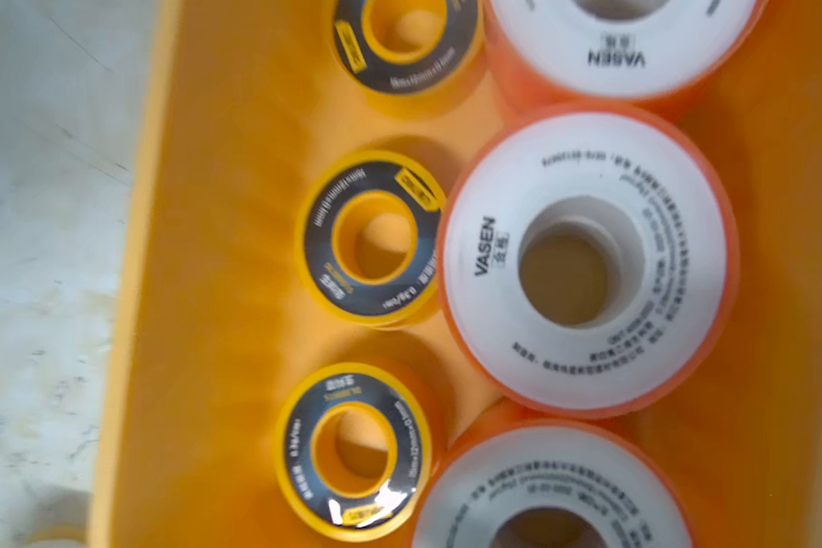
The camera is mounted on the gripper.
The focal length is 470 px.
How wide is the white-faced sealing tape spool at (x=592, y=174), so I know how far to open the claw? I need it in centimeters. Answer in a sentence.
Measured across, the white-faced sealing tape spool at (x=592, y=174) comes to 6.7 centimeters.
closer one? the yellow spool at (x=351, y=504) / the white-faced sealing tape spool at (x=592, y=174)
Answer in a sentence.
Comparing the yellow spool at (x=351, y=504) with the white-faced sealing tape spool at (x=592, y=174), the nearer to the camera is the white-faced sealing tape spool.
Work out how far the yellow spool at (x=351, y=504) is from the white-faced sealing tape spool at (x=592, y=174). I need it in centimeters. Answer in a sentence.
Taking depth into account, the yellow spool at (x=351, y=504) and the white-faced sealing tape spool at (x=592, y=174) are 11.3 centimeters apart.
